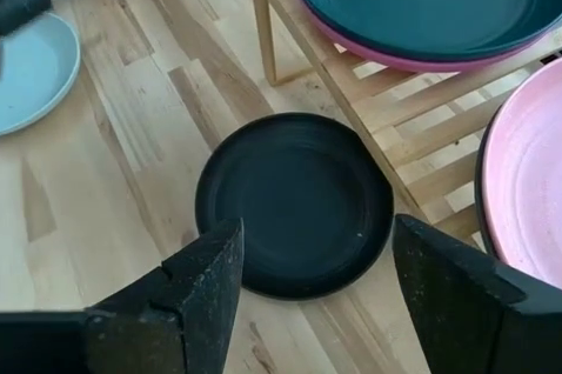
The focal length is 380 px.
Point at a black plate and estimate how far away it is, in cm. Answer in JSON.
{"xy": [294, 202], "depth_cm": 40.4}
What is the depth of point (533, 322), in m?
0.054
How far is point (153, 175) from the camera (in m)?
0.431
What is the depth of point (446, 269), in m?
0.076
